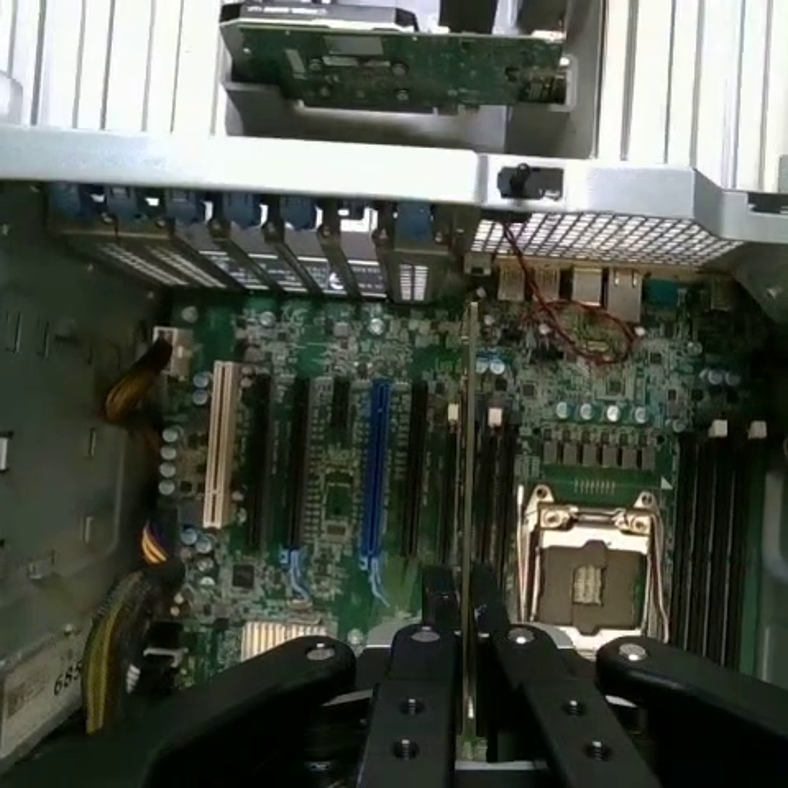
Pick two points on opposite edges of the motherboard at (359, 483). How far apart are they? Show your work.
Physical size ≈ 27.4 cm
Opposite edges: (157, 491), (679, 472)
Apparent size = √((679 − 157)² + (491 − 472)²) = 522 px
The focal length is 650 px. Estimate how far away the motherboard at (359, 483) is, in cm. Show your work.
Distance from the camera = focal length × physical size / apparent size = 650 × 27.4 / 522 = 34.1 cm
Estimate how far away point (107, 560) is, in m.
0.308
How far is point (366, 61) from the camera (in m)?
0.304
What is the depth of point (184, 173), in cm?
19.5
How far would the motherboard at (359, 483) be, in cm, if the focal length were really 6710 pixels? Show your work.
Distance from the camera = focal length × physical size / apparent size = 6710 × 27.4 / 522 = 352.2 cm
